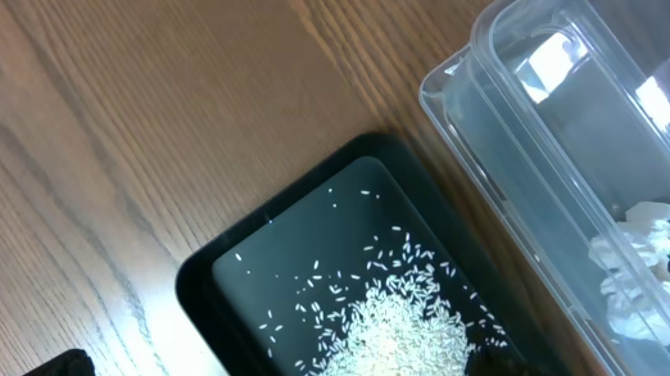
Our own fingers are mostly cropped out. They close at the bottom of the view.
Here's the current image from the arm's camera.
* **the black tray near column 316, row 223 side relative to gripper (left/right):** right
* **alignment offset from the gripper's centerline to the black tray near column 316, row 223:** 3.0 centimetres to the right, 7.0 centimetres down
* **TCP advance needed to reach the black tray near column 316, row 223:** 21.8 centimetres
